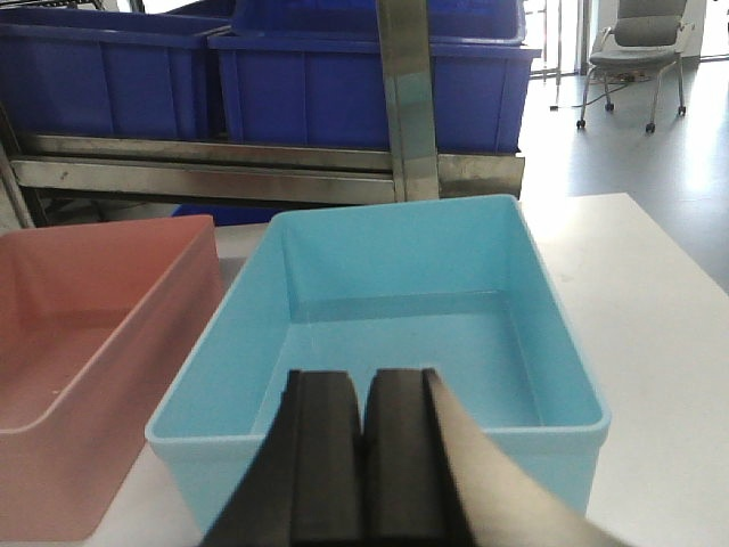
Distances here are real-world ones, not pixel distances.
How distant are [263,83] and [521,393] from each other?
0.594 m

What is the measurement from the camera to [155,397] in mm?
462

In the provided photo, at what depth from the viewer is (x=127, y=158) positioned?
2.809 ft

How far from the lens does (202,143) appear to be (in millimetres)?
845

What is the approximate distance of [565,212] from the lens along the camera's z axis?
0.739 metres

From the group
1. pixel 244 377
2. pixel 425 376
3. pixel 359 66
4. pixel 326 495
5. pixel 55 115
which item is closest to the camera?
pixel 326 495

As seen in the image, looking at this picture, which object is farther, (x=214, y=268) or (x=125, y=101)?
(x=125, y=101)

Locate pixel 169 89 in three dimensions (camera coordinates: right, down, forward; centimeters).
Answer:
(-28.7, -24.6, 83.8)

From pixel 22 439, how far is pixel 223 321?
0.142 metres

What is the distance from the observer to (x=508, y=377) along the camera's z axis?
18.24 inches

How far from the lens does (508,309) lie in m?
0.550

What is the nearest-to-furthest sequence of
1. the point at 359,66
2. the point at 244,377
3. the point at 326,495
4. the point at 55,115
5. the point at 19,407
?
1. the point at 326,495
2. the point at 244,377
3. the point at 19,407
4. the point at 359,66
5. the point at 55,115

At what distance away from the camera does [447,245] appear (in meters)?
0.566

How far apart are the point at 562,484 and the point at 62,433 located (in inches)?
11.49

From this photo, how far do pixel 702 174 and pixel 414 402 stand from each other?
2955mm

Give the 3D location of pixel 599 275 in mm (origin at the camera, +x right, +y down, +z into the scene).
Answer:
(251, 21, 599)

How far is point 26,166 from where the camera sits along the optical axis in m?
0.836

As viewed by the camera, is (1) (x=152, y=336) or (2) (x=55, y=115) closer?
(1) (x=152, y=336)

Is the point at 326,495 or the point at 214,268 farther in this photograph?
the point at 214,268

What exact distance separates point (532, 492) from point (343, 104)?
799 mm

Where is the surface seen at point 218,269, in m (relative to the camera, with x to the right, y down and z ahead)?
(-0.154, 0.015, 0.596)

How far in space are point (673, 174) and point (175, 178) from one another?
2512 millimetres

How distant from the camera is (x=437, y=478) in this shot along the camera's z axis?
84 mm
